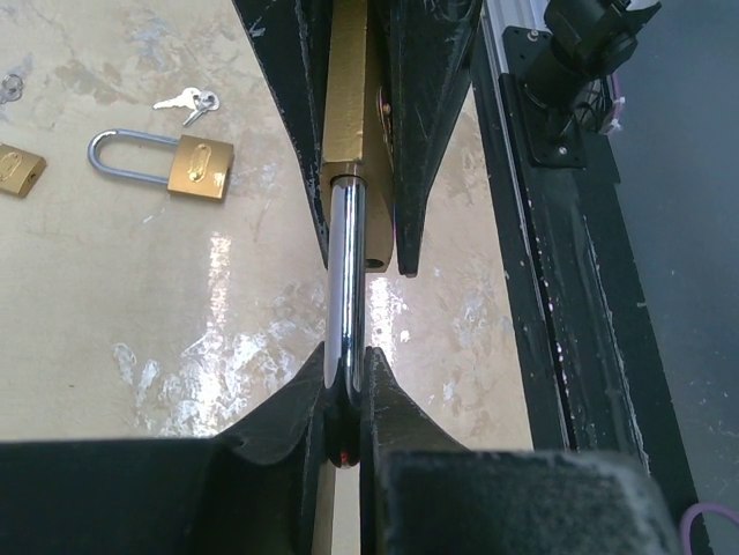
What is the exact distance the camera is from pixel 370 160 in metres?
0.103

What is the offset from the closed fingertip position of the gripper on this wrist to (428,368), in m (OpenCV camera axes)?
(0.053, 0.050, 0.239)

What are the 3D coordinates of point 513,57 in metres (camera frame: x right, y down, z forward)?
(0.163, -0.268, 0.535)

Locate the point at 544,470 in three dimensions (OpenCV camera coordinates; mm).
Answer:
(12, 14, 32)

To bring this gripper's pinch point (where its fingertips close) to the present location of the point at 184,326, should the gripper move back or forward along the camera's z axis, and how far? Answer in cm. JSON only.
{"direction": "forward", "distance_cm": 20.2}

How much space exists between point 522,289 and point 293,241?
22.7cm

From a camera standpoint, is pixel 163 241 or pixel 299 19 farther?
pixel 163 241

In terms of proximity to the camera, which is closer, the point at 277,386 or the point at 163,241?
the point at 277,386

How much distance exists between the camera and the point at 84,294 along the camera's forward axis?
341 mm

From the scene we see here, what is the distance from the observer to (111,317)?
0.340 metres

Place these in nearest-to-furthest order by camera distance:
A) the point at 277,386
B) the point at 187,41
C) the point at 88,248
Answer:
the point at 277,386 → the point at 88,248 → the point at 187,41

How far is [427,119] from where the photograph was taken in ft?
0.383

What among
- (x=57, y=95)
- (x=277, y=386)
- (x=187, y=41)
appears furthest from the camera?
(x=187, y=41)

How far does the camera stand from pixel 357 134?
99 millimetres

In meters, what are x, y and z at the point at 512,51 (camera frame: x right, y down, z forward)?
(0.163, -0.276, 0.538)

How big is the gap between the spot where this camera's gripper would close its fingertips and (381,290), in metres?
0.254

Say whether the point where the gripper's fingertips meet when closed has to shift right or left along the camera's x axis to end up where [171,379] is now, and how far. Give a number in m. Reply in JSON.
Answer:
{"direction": "left", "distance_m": 0.146}

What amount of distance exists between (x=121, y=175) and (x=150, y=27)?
17.5 cm

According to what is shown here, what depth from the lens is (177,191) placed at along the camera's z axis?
0.375m

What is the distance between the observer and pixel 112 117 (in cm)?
39.6

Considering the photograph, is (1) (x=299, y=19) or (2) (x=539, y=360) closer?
(1) (x=299, y=19)

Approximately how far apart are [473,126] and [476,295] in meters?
0.198

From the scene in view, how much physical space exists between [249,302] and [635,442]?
1.192ft

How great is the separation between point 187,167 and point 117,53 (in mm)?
149

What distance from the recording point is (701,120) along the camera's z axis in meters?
0.581

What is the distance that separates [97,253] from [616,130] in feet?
1.856

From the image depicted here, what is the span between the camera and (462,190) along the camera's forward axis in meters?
0.462
